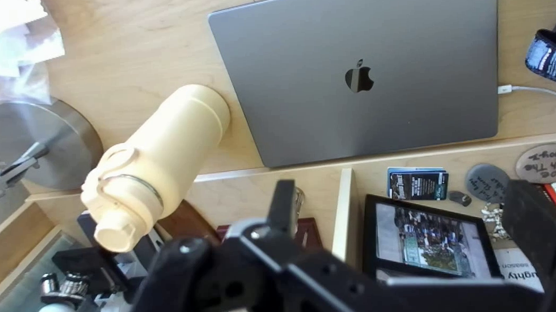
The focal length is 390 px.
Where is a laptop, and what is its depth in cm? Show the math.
Position in the image: (311, 74)
Edges: (233, 87), (497, 43)
Size in pixels = √((497 − 233)² + (87 − 43)²) = 268 px
Physical size ≈ 35.1 cm
Distance from the camera = focal length × physical size / size in pixels = 390 × 35.1 / 268 = 51.1 cm
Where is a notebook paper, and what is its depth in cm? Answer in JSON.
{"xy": [7, 3], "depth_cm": 49.0}
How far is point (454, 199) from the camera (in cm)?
62.5
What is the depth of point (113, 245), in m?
0.39
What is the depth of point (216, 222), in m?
0.70
